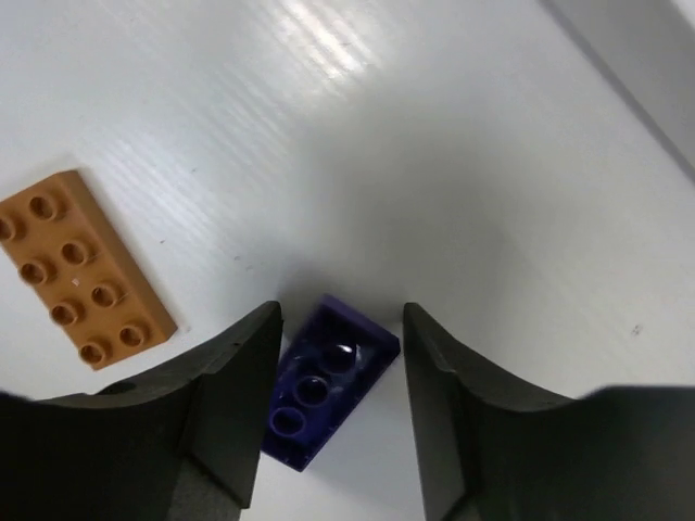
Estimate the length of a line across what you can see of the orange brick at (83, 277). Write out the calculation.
Actual span ≈ 6.2 cm
Edges: (26, 188), (133, 354)
Apparent span = sqrt((133 - 26)^2 + (354 - 188)^2) = 197 px
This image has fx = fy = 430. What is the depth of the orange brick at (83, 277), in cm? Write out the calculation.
Distance from the camera = focal length * actual span / apparent span = 430 * 6.2 / 197 = 13.5 cm
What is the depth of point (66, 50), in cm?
12.4
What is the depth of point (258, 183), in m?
0.135
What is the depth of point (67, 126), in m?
0.131
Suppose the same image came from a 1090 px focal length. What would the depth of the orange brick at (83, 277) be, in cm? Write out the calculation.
Distance from the camera = focal length * actual span / apparent span = 1090 * 6.2 / 197 = 34.3 cm
